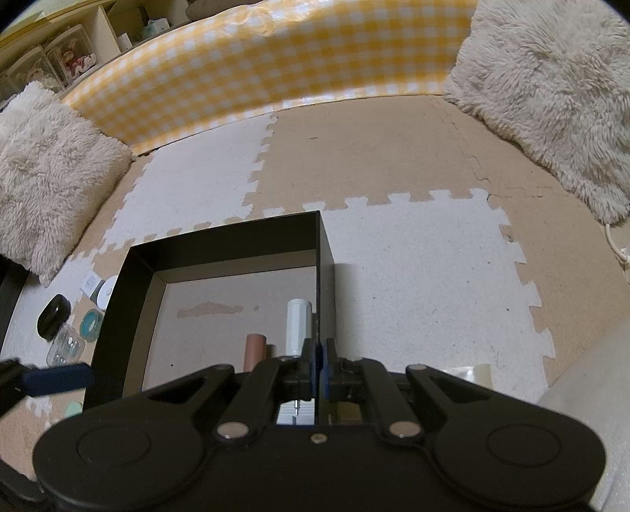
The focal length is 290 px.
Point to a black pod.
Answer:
(53, 317)

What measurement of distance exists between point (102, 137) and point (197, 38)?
12.52 inches

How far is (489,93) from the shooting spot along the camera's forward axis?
1.014 ft

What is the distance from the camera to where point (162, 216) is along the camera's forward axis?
0.385 m

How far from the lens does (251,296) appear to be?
10.55 inches

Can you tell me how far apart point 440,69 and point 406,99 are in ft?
0.308

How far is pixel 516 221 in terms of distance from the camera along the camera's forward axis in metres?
0.258

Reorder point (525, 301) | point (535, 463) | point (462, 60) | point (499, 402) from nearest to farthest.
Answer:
point (535, 463) → point (499, 402) → point (525, 301) → point (462, 60)

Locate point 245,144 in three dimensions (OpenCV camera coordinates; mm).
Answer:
(-128, -215, 444)

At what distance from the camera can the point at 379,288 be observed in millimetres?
250

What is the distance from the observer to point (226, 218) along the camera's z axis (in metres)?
0.346

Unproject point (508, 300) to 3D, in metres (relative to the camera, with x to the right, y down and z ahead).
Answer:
(0.161, 0.023, 0.217)

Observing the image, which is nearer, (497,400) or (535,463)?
(535,463)

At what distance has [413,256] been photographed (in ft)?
0.855

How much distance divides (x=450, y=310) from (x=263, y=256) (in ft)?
0.557

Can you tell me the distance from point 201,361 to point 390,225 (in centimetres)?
22.4

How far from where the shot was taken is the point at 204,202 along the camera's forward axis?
14.84 inches

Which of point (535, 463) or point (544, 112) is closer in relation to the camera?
point (535, 463)
